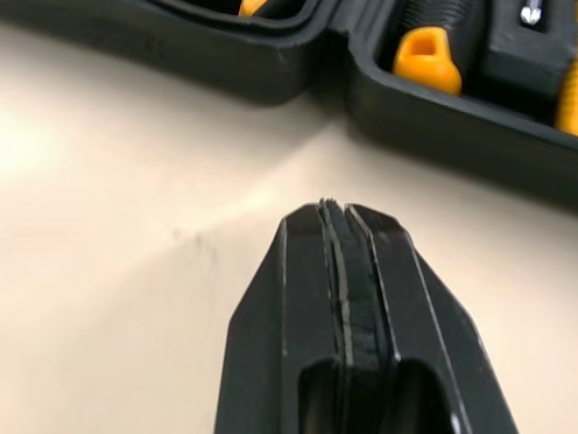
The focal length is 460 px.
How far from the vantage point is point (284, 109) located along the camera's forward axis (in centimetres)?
14.3

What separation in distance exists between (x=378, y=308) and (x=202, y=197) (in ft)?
0.257

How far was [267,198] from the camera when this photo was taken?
0.127 m

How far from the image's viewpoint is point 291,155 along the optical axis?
0.440ft

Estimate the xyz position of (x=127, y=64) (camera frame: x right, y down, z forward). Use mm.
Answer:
(-51, -48, 149)

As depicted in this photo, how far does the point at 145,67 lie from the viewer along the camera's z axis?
148 mm

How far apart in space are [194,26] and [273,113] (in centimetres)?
3.3

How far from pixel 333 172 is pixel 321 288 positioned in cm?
7.2

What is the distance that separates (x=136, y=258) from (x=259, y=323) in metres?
0.069

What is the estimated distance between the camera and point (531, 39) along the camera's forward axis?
0.142m

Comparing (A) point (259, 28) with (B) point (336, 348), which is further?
(A) point (259, 28)

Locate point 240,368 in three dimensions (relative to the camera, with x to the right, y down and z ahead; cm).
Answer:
(-0.6, 1.9, 5.6)

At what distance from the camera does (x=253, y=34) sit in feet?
0.411

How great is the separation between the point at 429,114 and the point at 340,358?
8.5 centimetres

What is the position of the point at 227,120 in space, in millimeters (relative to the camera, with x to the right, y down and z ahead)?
(-18, -29, 140)

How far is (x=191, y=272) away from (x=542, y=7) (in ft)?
0.466

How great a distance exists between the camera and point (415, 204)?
125mm

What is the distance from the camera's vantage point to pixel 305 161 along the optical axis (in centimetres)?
13.3

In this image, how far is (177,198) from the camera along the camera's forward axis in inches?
5.07

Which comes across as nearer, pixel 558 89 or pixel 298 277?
pixel 298 277

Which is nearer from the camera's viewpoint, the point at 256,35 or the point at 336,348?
the point at 336,348
